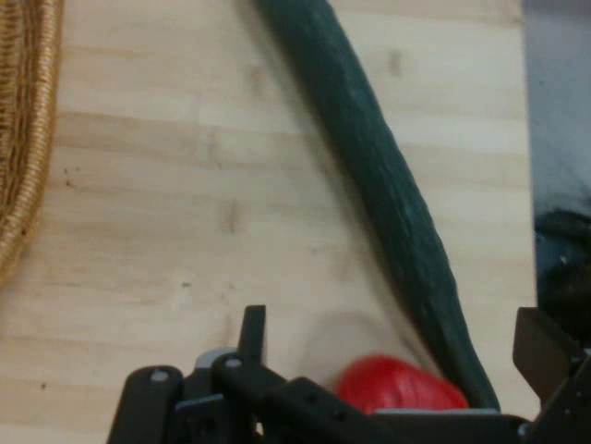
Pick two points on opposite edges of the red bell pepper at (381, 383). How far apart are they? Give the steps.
Real size ≈ 5.7 cm
Edge pixels: (334, 386), (446, 380)
Size in the image = sqrt((446 - 334)^2 + (386 - 380)^2) = 112 px
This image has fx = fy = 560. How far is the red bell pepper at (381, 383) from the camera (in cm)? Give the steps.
Distance from the camera = focal length * real size / size in the image = 560 * 5.7 / 112 = 28.5 cm
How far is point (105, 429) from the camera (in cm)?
31.6
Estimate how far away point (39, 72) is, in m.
0.337
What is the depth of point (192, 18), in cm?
38.7
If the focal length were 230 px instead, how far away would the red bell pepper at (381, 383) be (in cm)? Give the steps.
Distance from the camera = focal length * real size / size in the image = 230 * 5.7 / 112 = 11.7 cm
